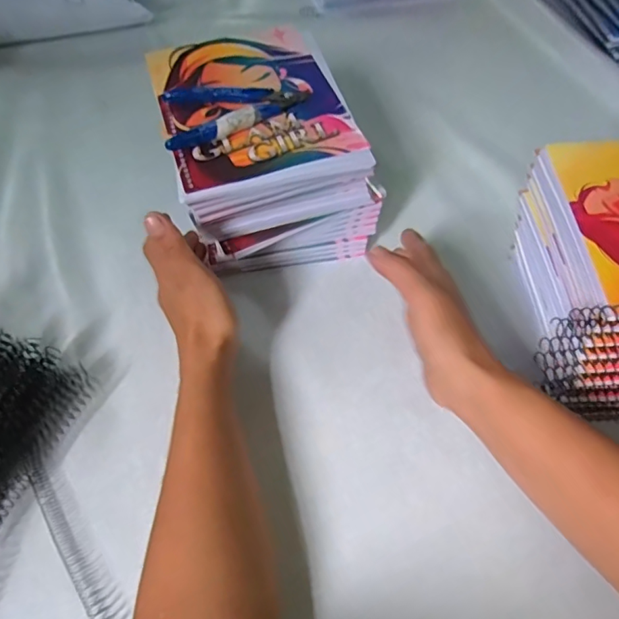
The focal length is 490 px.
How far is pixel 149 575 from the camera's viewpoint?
270 mm

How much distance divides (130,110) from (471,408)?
0.532m

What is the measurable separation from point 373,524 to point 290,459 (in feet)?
0.238

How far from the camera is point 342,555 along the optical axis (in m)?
0.328

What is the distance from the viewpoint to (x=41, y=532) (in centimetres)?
33.9

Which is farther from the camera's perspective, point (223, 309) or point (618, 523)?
point (223, 309)

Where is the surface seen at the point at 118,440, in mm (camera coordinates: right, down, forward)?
(-146, 100, 379)

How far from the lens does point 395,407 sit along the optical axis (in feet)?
1.264

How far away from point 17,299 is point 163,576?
11.89 inches

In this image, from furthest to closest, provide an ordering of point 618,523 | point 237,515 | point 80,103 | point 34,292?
point 80,103
point 34,292
point 237,515
point 618,523

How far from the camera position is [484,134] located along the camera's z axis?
552mm

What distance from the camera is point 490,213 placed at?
1.578ft

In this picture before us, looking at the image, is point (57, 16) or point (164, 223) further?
point (57, 16)

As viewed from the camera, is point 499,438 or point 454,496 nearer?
point 499,438

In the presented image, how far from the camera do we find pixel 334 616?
30.8 cm

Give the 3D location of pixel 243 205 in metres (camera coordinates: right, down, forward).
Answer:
(-0.050, -0.079, 0.375)

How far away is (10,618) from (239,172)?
1.105ft

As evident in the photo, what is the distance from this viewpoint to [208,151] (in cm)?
38.4

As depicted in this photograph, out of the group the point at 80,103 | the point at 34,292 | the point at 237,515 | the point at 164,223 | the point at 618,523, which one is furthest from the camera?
the point at 80,103

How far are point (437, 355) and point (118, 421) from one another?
0.251 metres

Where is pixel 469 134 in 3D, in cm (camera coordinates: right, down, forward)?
(18.0, -19.7, 55.6)

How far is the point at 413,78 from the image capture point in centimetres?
61.1

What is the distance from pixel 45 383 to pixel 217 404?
0.151 metres
